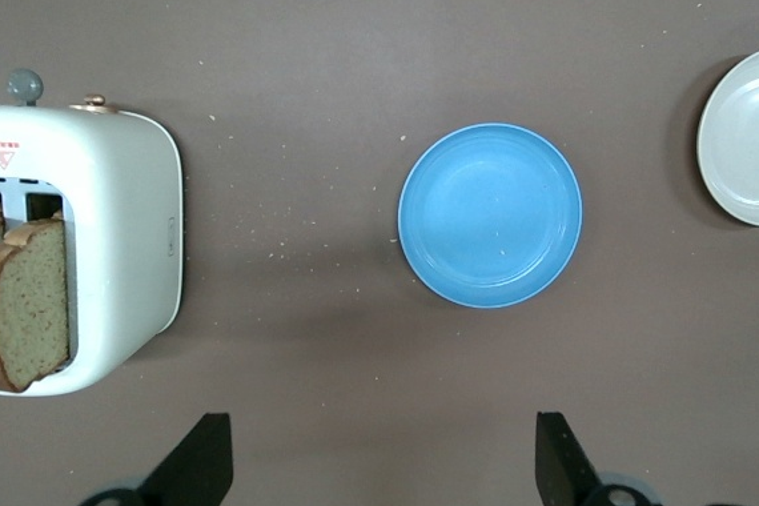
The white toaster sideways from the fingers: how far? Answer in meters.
Left by 0.225 m
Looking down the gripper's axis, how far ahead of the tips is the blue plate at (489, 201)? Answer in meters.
0.405 m
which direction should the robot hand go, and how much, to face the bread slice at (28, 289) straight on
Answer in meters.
Left by 0.253 m / up by 0.005 m
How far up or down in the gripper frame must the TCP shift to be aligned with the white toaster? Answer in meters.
Up by 0.091 m
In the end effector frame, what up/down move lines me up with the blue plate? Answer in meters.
Up by 0.056 m
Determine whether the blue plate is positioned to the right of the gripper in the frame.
Yes
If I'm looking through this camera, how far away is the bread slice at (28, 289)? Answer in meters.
0.345 m
